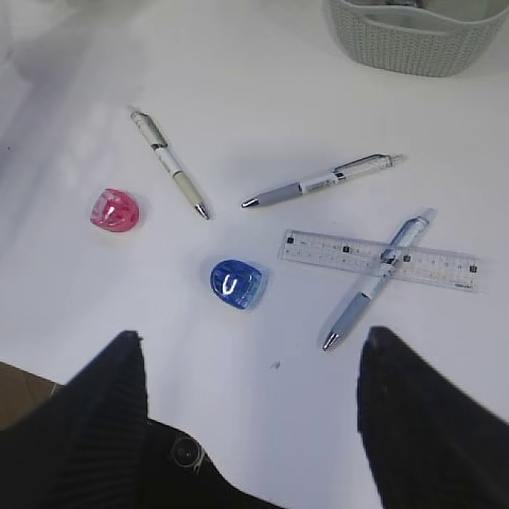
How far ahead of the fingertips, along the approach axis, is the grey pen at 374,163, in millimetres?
341 mm

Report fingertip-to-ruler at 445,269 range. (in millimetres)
341 mm

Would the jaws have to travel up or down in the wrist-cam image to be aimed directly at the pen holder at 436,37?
up

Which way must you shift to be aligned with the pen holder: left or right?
right

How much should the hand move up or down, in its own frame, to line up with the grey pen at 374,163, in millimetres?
down by 60 mm

